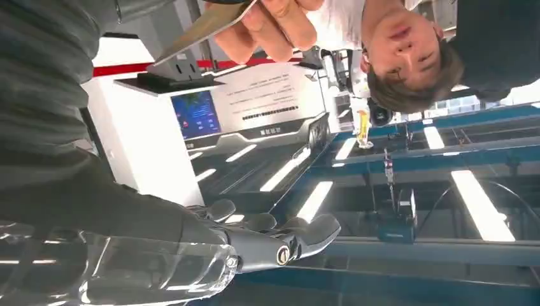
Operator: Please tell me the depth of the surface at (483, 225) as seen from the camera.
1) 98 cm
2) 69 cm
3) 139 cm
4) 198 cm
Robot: 4)
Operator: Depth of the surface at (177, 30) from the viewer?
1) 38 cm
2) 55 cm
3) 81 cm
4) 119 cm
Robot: 4)
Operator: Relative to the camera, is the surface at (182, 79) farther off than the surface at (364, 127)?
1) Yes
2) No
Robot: 2)
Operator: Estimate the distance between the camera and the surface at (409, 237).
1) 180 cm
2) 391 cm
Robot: 1)
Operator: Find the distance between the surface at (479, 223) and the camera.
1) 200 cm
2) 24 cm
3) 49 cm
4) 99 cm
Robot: 1)
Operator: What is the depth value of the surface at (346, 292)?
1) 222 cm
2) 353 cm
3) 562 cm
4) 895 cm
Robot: 1)
